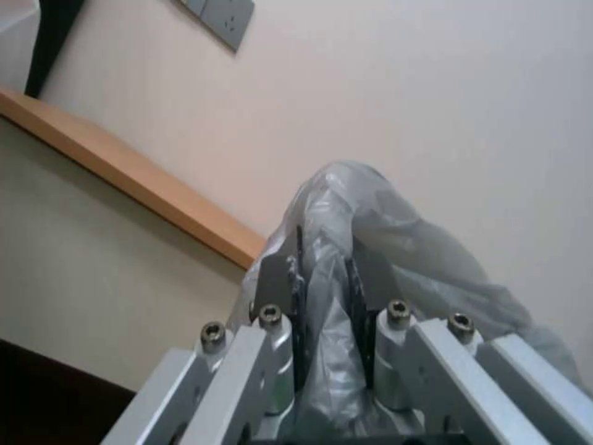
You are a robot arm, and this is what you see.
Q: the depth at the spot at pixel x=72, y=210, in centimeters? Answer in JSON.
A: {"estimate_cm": 30.0}
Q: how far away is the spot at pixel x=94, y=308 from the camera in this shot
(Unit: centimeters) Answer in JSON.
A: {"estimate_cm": 31.7}
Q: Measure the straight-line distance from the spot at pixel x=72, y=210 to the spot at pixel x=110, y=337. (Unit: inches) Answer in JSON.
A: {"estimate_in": 4.3}
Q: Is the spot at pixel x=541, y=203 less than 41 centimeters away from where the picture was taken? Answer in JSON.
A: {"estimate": false}
